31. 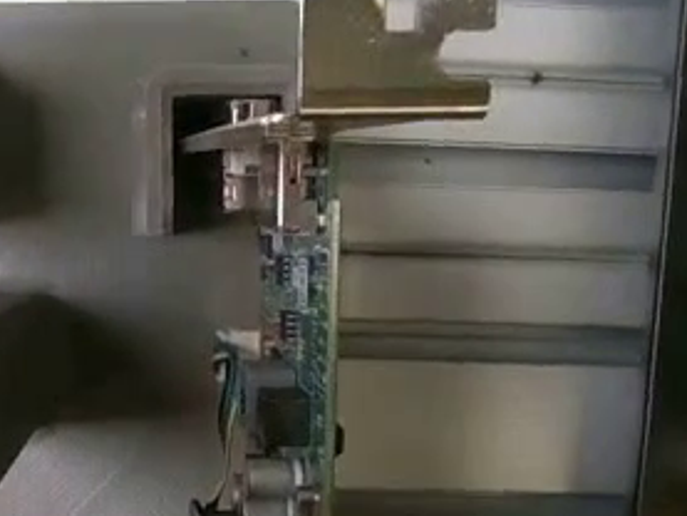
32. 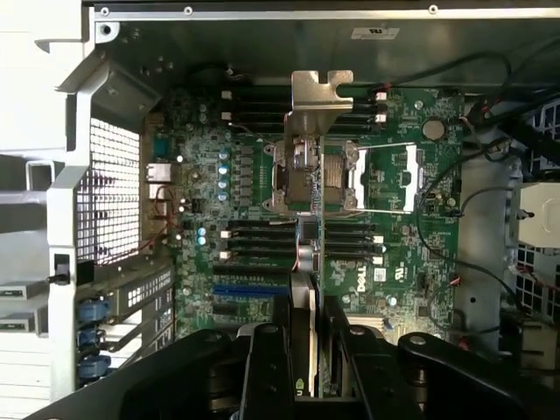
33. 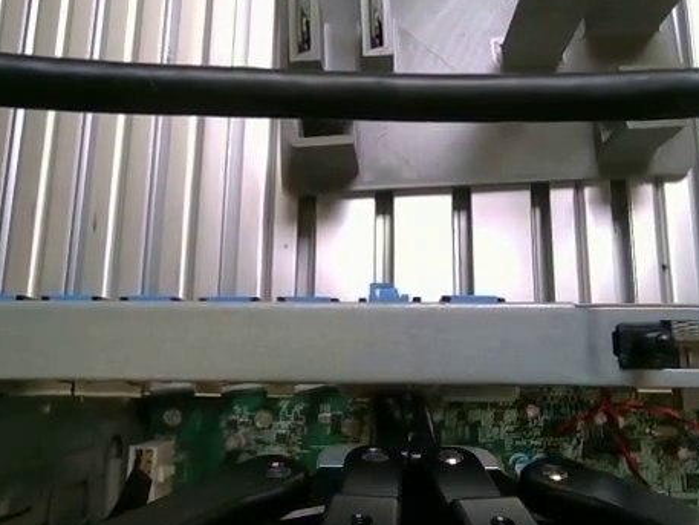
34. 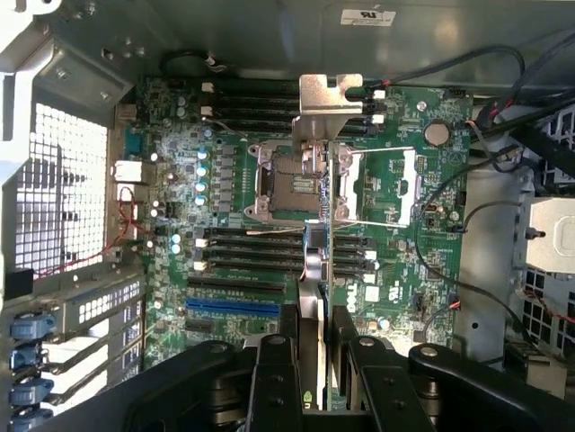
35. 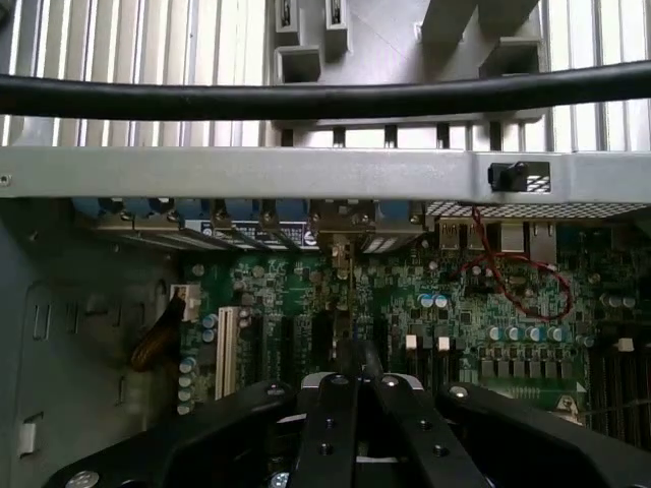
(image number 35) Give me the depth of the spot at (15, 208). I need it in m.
The spot at (15, 208) appears at a camera distance of 0.139 meters.
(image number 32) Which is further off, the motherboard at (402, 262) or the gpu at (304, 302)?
Of the motherboard at (402, 262) and the gpu at (304, 302), the more remote from the camera is the motherboard.
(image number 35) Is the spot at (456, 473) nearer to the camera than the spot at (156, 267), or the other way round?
Comparing how far the spot at (156, 267) and the spot at (456, 473) are from the camera, the nearer is the spot at (456, 473).
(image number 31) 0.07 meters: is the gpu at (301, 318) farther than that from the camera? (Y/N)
Y.
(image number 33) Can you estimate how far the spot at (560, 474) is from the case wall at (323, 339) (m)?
The distance of the case wall at (323, 339) from the spot at (560, 474) is about 0.052 meters.
